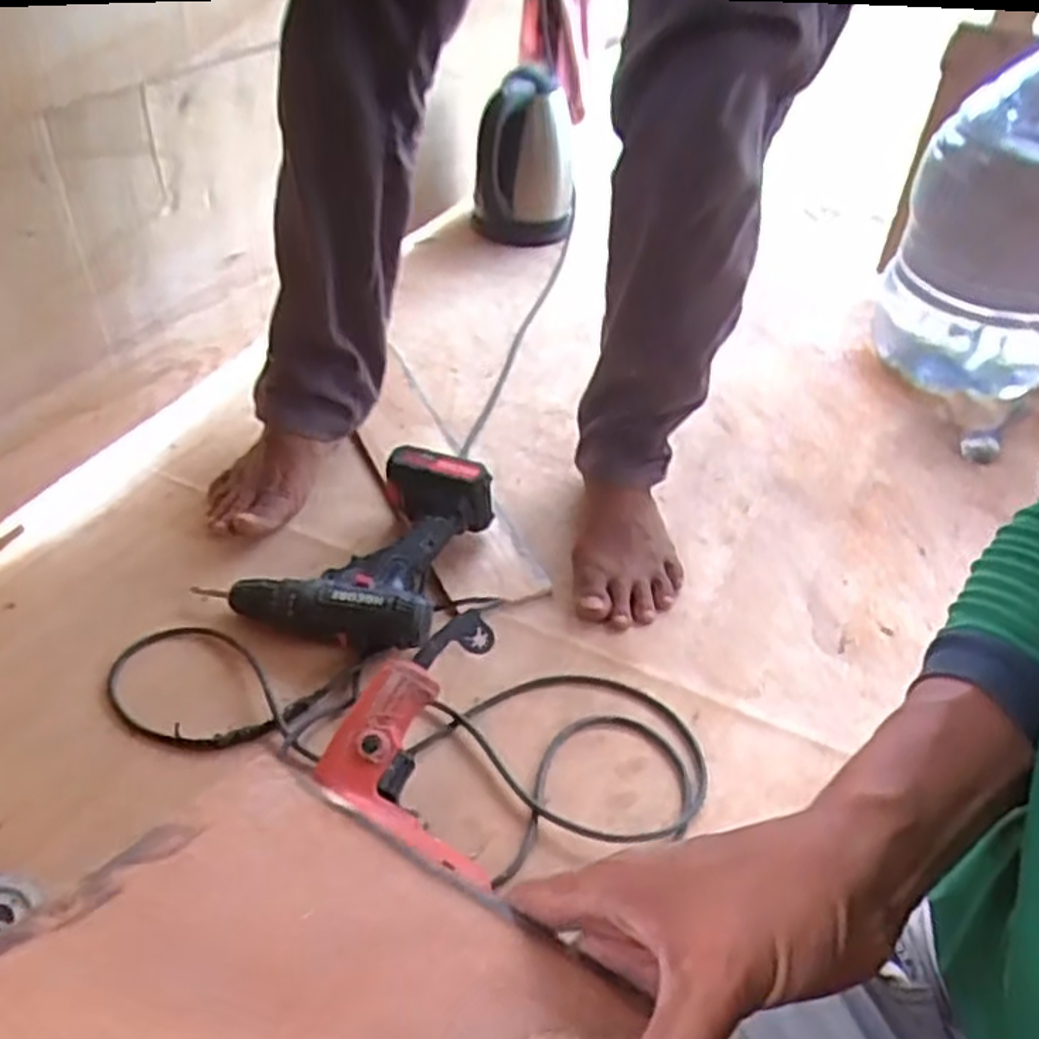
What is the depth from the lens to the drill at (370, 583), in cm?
86.4
